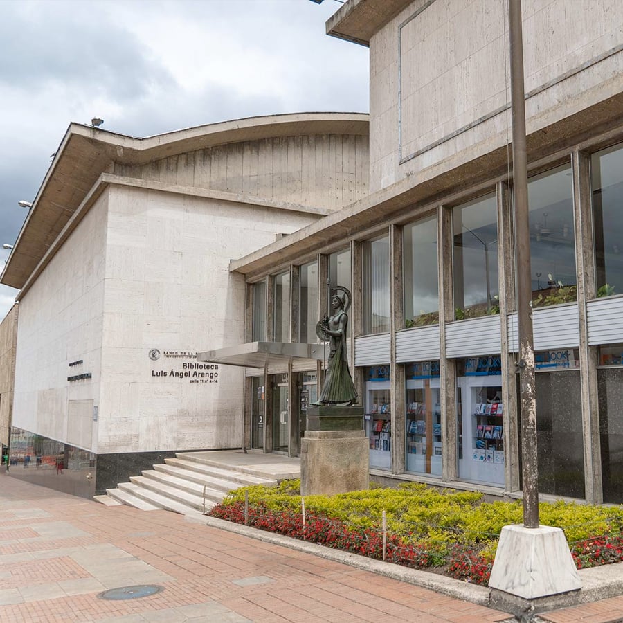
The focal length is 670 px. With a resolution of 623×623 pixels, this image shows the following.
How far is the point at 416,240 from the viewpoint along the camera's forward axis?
53.6 feet

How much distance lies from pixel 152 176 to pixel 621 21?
16289 millimetres

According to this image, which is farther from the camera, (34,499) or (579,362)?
(34,499)

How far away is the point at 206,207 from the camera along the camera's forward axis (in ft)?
80.6

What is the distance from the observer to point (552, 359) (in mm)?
12344

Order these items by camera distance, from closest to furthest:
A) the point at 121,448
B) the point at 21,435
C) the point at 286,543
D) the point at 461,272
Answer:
the point at 286,543 → the point at 461,272 → the point at 121,448 → the point at 21,435

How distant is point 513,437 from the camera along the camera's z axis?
12.8 meters

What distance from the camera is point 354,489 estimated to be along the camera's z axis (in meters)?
13.6

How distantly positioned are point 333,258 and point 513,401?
28.6ft

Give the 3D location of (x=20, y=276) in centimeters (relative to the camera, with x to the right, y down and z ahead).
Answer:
(-1942, -233, 4472)

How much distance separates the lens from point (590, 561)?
323 inches

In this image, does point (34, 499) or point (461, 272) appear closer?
point (461, 272)

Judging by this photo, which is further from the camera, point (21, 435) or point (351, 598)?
point (21, 435)

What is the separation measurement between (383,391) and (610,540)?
8.75 meters

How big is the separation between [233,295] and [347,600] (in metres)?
17.9

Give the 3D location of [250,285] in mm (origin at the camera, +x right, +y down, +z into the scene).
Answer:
(-2299, -974, 25156)

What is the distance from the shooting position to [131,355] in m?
22.5

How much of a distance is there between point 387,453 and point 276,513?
16.5 ft

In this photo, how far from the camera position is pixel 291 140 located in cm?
2680

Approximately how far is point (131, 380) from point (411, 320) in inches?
418

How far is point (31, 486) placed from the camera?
101 feet

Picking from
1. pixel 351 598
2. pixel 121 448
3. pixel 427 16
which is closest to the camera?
pixel 351 598

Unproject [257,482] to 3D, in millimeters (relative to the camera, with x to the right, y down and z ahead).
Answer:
(-1273, 4049, 15906)
